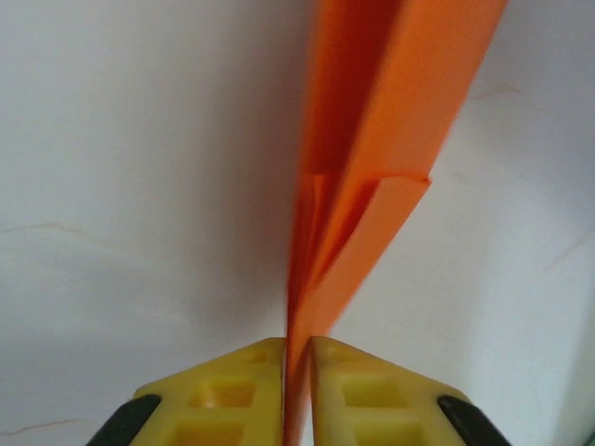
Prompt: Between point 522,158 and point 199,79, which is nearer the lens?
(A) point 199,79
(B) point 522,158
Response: A

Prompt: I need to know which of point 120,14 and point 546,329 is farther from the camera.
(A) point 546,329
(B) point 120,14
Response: A

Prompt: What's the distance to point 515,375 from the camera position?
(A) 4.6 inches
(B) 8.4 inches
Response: B

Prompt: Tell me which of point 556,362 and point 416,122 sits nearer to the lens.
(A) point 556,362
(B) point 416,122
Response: B

